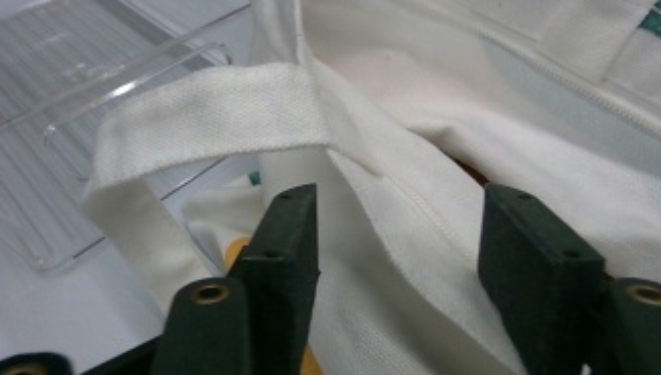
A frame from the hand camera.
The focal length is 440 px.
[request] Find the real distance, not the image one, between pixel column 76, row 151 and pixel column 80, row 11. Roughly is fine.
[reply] roughly 7 inches
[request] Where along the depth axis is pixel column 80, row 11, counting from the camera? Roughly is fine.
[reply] roughly 14 inches
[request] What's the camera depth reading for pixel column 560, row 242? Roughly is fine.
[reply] roughly 3 inches
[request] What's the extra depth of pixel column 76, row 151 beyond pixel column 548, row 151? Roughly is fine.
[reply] roughly 4 inches
